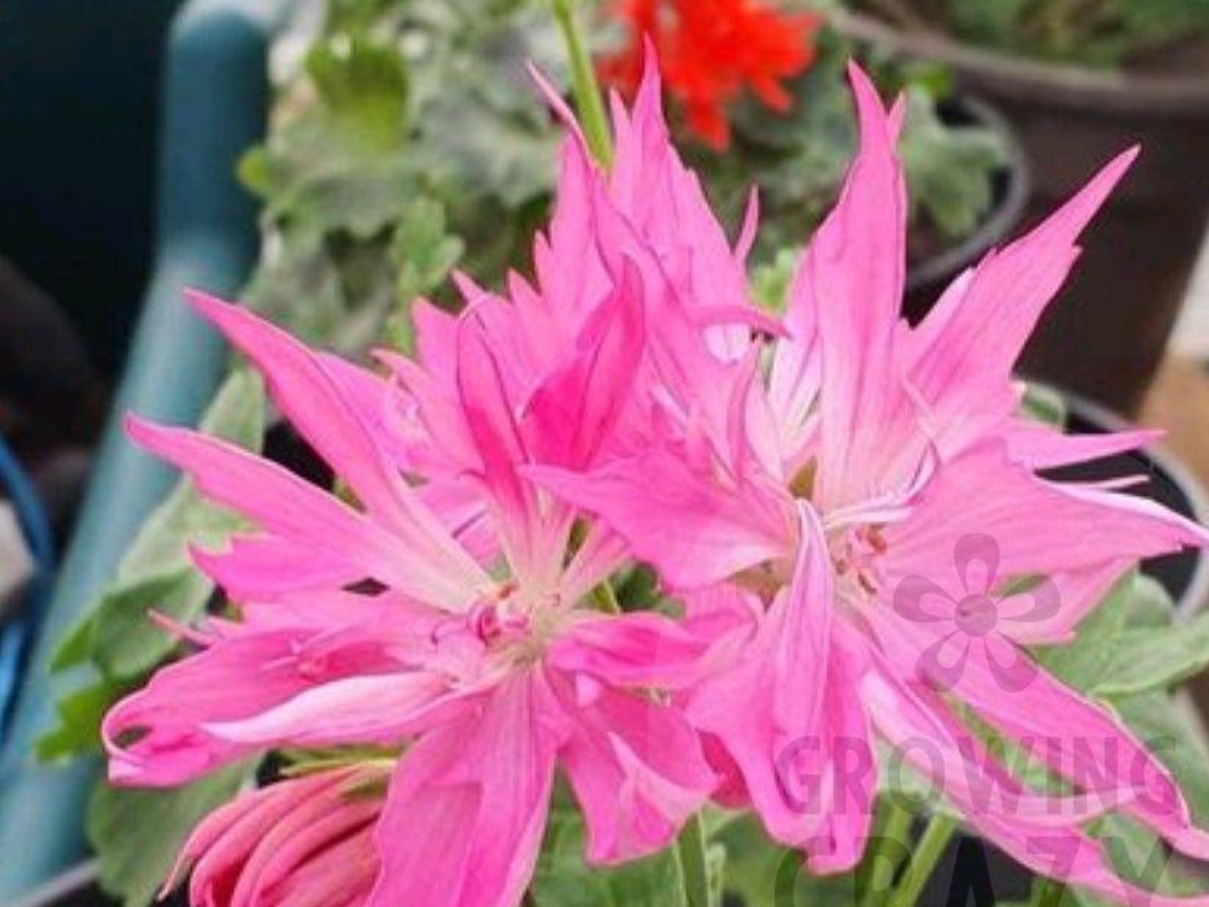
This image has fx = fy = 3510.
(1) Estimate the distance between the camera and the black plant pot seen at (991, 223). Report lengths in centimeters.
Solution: 72.4cm
